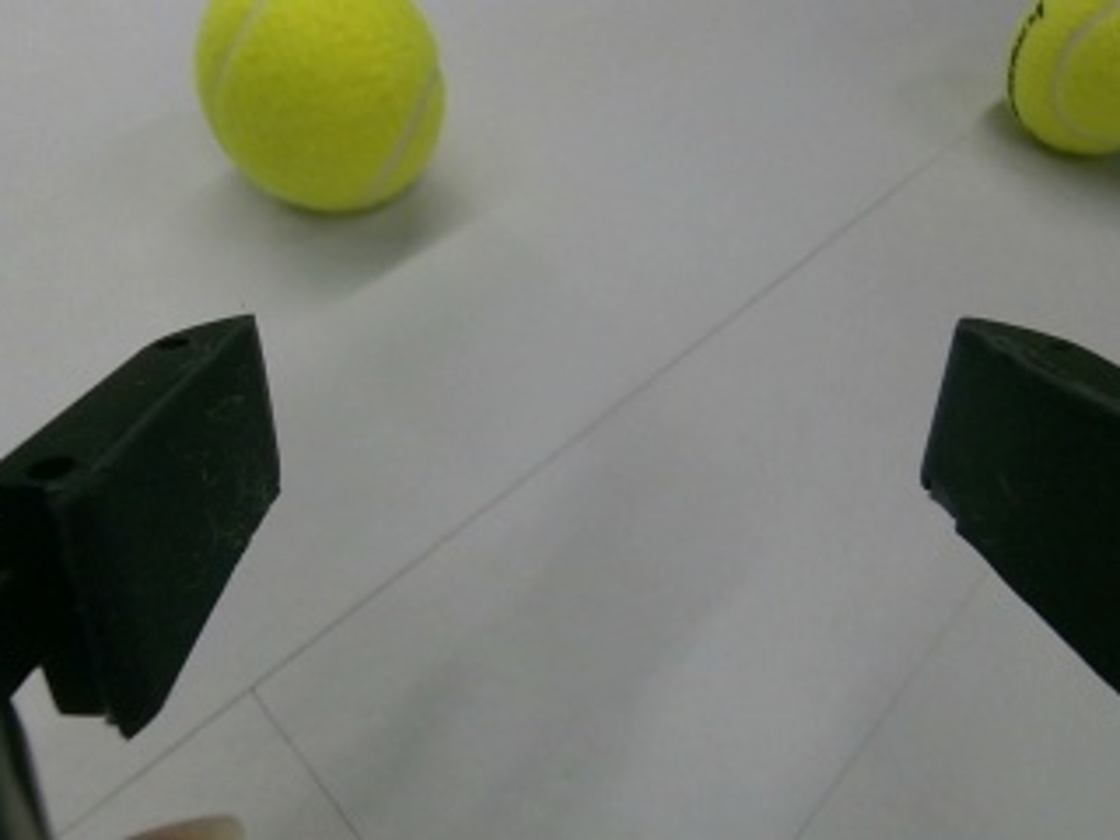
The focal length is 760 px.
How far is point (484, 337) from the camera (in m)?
0.21
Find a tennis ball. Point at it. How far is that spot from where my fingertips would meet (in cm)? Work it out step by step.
Where the fingertips would meet: at (586, 387), depth ~ 10.8 cm
Tennis ball: at (320, 68), depth ~ 18.3 cm
Ahead = object depth - fingertip depth = 18.3 - 10.8 = 7.5 cm
Right of the fingertips ~ -6.1 cm
Down from the fingertips ~ -8.1 cm
Straight-line distance = sqrt(ahead**2 + right**2 + down**2) = sqrt(7.5**2 + (-6.1)**2 + (-8.1)**2) = 12.6 cm
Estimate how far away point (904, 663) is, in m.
0.17
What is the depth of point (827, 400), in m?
0.21
